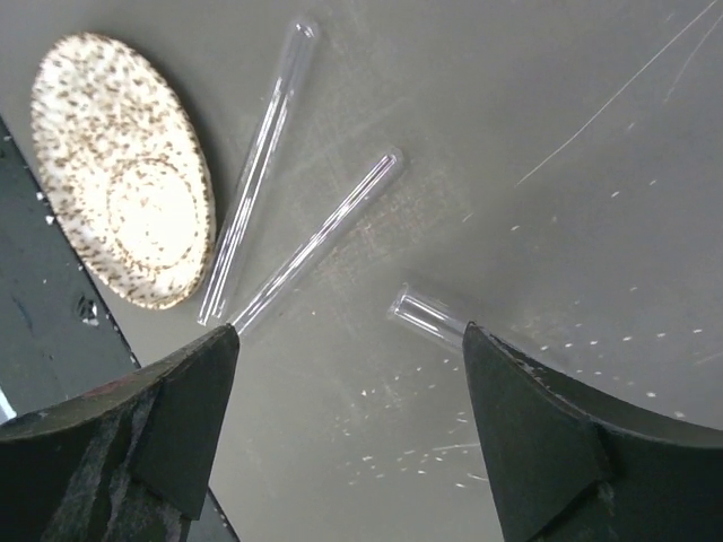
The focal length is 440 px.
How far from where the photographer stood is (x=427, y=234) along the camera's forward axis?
236mm

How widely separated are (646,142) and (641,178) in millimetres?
17

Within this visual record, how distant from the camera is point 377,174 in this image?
0.780 feet

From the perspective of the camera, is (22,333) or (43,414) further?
(22,333)

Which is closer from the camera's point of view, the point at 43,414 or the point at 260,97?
the point at 43,414

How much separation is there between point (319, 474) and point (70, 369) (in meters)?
0.190

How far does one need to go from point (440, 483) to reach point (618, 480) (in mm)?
216

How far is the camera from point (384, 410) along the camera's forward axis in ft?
0.845

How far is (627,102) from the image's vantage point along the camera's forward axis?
8.01 inches

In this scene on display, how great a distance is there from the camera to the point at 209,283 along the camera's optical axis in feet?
0.894

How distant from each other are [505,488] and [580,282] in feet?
0.475

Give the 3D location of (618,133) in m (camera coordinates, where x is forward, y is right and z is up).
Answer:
(0.206, 0.121, 0.066)

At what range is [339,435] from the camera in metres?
0.267

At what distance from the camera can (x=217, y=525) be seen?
0.299 m

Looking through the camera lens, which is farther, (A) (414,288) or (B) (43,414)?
(A) (414,288)

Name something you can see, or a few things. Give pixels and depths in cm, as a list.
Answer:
- disc (124, 191): 27.2 cm

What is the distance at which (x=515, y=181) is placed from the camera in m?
0.221

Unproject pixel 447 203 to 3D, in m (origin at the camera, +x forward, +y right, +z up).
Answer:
(0.231, 0.045, 0.037)
